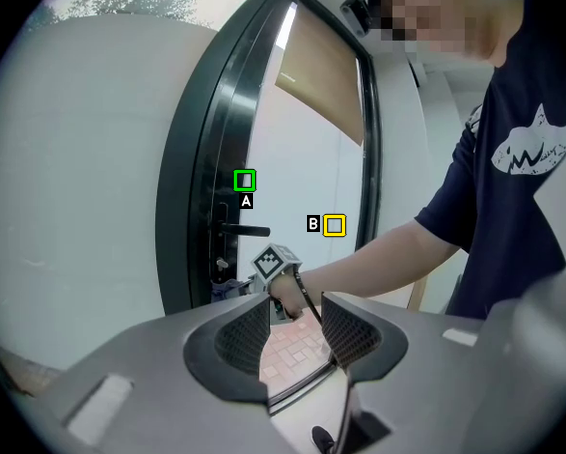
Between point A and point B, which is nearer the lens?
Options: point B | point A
point A

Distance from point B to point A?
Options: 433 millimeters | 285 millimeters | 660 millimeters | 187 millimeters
433 millimeters

